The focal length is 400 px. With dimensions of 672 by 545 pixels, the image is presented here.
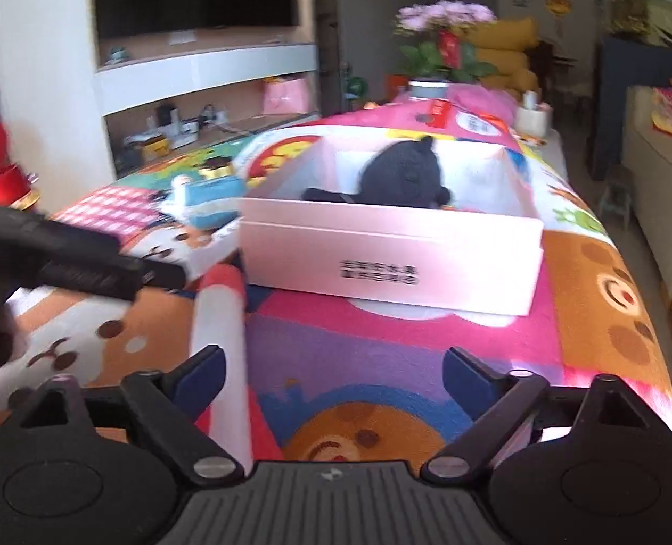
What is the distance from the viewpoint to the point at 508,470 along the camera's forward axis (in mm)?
54

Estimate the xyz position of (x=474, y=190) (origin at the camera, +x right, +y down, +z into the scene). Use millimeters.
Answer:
(147, -87, 398)

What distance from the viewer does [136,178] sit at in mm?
549

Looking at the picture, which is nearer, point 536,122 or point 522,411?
point 522,411

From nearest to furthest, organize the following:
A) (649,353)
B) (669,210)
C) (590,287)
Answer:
(649,353), (590,287), (669,210)

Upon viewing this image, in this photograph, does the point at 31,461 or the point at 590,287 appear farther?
the point at 590,287

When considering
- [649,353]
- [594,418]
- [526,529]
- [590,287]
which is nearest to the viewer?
[526,529]

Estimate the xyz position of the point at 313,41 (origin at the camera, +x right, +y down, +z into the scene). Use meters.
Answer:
(-0.157, -1.664, 2.521)

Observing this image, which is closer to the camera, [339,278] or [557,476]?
[557,476]

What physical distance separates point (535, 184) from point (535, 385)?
408 millimetres

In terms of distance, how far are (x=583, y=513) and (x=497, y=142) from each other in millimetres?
548

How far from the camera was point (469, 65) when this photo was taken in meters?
1.308

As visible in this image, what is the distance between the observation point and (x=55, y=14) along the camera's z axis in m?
0.991

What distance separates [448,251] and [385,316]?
58mm

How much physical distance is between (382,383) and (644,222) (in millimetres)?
1718

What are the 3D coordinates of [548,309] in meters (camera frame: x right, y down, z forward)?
(0.145, 0.027, 0.244)

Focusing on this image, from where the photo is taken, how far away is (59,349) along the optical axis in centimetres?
22.9

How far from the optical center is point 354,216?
0.811 ft

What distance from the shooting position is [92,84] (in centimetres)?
127.5

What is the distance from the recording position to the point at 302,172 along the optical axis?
393 millimetres

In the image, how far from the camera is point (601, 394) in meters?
0.074

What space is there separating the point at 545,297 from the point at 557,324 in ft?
0.101

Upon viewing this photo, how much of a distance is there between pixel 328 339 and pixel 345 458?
85 millimetres
